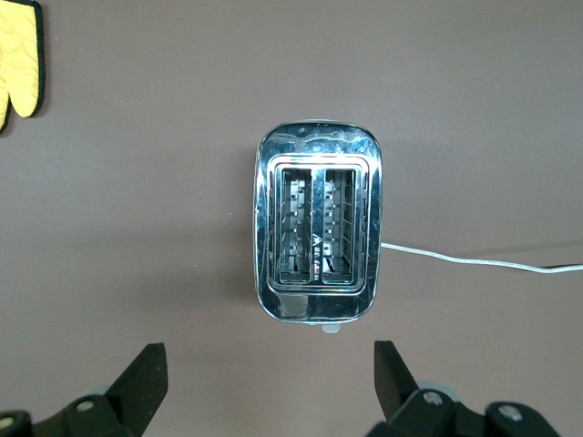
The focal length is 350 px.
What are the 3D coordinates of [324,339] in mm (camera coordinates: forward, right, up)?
(624, 55, -211)

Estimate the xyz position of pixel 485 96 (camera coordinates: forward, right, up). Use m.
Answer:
(0.578, 0.316, 0.203)

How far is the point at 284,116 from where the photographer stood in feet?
1.913

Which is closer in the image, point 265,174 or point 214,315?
point 265,174

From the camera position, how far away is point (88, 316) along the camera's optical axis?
62.1cm

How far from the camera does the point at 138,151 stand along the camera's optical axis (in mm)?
590

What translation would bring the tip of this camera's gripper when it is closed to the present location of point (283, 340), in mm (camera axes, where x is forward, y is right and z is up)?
(461, -7, -155)

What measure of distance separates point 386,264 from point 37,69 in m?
0.655

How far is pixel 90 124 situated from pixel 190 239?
25.5 centimetres

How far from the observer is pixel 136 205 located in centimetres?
59.9

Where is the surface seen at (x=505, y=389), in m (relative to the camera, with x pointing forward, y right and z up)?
(0.631, 0.382, -0.307)

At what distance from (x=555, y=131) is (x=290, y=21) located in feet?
1.560

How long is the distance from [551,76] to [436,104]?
0.629 ft

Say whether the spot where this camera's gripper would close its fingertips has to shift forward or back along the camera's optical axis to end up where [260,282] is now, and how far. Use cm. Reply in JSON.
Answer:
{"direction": "forward", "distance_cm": 26.9}

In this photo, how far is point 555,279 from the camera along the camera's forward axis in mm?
609

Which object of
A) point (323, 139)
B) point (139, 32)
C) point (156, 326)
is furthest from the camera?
point (156, 326)

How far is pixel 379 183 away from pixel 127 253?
1.463ft

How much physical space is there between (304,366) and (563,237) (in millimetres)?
503

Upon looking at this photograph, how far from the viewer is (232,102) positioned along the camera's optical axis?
22.88 inches

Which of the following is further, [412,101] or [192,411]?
[192,411]

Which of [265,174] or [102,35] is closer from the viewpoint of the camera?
[265,174]

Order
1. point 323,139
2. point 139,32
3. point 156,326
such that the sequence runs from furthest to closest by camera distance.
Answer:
point 156,326 → point 139,32 → point 323,139

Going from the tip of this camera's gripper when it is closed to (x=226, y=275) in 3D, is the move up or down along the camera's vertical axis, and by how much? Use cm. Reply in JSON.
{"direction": "down", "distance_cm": 3.7}

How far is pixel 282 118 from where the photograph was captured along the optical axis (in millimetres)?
584

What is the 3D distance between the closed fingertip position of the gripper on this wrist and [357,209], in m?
0.283

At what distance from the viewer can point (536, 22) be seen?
56.4 centimetres

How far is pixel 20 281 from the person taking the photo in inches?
24.11
